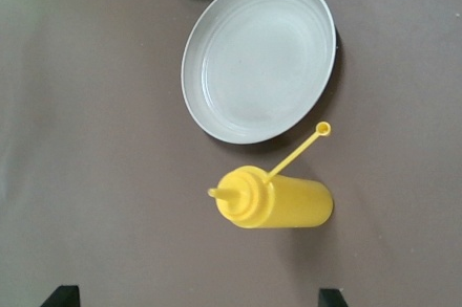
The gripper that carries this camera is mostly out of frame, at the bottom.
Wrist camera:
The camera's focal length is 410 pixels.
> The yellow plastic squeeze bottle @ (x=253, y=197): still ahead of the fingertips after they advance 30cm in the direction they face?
no
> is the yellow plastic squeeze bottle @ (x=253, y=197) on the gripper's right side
yes
